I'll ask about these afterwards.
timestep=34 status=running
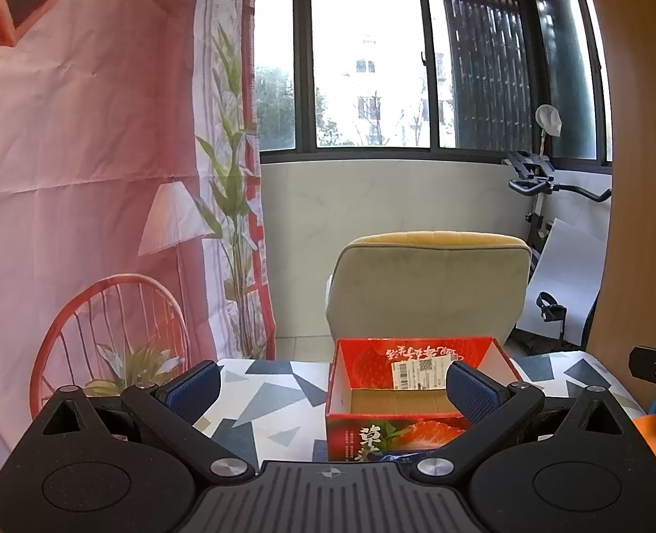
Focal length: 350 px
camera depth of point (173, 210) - 0.62 metres
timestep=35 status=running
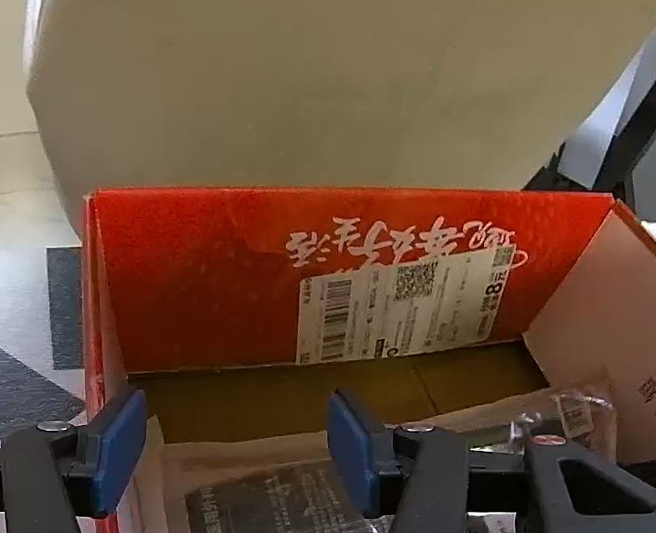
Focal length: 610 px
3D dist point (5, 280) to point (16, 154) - 1.23 metres
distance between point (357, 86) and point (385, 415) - 0.19 metres
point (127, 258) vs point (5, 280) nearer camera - Point (127, 258)
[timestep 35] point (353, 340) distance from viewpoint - 0.34 metres
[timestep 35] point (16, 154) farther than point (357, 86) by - 1.05 metres
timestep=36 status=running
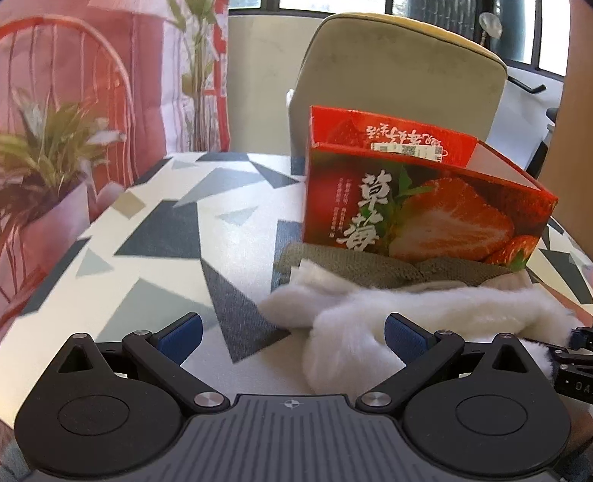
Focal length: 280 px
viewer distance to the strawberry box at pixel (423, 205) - 0.25 metres
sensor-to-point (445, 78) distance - 0.41 metres
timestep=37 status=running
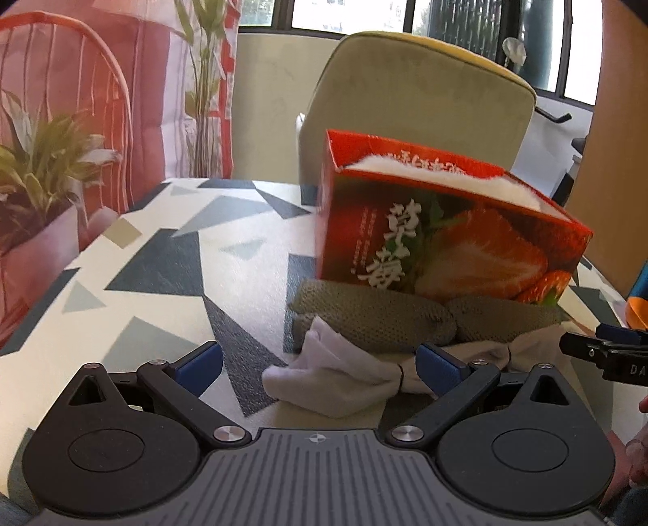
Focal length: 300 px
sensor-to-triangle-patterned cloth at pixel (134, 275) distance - 0.28 metres
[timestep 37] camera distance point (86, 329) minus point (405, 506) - 0.17 metres
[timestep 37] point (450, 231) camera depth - 0.24 metres
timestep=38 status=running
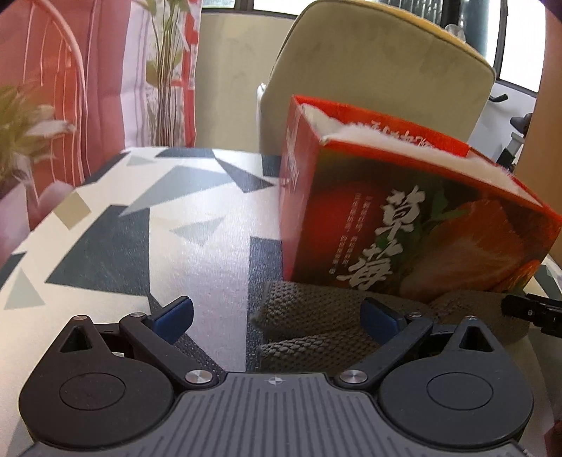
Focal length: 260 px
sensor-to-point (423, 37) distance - 0.27 metres
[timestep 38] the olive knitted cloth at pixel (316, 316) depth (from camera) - 0.16 metres
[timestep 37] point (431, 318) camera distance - 0.25 metres
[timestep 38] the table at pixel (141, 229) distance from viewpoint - 0.25 metres
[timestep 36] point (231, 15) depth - 1.26 metres
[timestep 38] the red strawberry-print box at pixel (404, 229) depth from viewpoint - 0.16 metres
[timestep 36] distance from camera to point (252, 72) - 1.42 metres
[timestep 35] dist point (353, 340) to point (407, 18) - 0.18 metres
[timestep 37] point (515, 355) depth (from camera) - 0.23 metres
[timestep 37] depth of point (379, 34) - 0.35 metres
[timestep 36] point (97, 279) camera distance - 0.25 metres
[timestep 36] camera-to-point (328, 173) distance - 0.24 metres
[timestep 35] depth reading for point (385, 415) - 0.34 metres
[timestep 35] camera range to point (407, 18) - 0.31 metres
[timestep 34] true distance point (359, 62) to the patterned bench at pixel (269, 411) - 1.91 metres
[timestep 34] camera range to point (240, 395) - 0.68 metres
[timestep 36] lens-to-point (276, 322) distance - 0.22 metres
